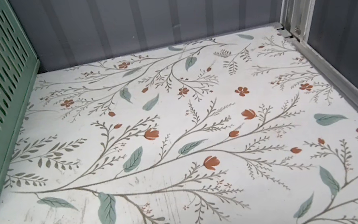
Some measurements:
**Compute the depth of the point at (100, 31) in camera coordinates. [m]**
Roughly 0.448 m from the viewpoint.

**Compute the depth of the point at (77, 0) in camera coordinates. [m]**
Roughly 0.424 m from the viewpoint.

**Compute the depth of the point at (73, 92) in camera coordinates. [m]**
Roughly 0.380 m from the viewpoint.

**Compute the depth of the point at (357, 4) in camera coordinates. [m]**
Roughly 0.347 m from the viewpoint.

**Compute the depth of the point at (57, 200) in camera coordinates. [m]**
Roughly 0.248 m from the viewpoint.

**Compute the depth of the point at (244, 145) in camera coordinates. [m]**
Roughly 0.266 m from the viewpoint.

